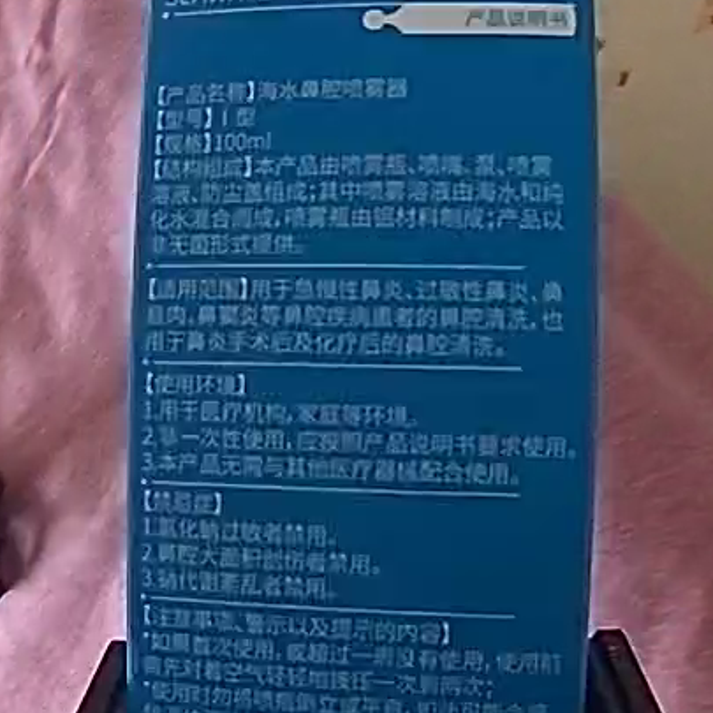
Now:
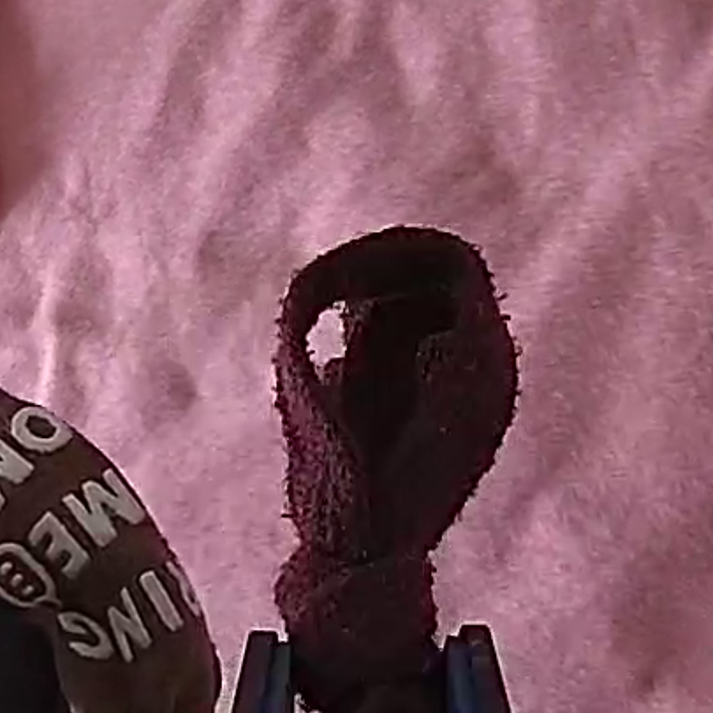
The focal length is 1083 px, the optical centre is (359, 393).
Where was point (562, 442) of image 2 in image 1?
hidden
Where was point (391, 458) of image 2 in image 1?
moved
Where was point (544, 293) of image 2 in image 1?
hidden
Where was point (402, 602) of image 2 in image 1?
moved
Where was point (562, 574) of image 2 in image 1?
out of view
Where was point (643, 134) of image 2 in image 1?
hidden
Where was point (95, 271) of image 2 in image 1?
out of view
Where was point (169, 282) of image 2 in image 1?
out of view
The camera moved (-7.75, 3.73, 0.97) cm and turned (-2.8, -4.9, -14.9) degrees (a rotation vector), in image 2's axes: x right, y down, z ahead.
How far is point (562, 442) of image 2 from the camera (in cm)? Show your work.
Match in image 1: hidden, so can't triangulate
Estimated depth: about 28.8 cm
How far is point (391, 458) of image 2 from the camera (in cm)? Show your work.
Match in image 1: it moved, so can't triangulate
Estimated depth: about 12.3 cm
